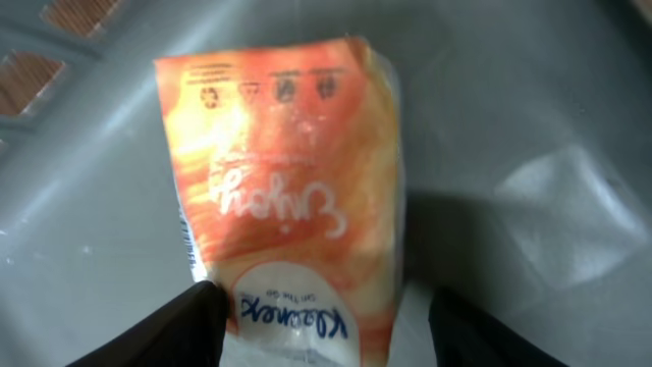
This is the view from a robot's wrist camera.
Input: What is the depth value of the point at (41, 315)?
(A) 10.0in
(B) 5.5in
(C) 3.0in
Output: B
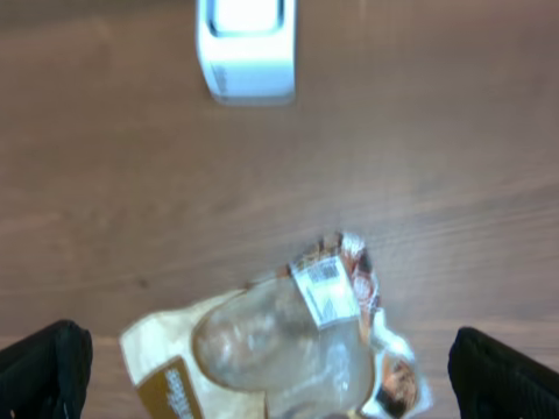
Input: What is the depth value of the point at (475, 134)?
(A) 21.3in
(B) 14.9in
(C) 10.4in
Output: B
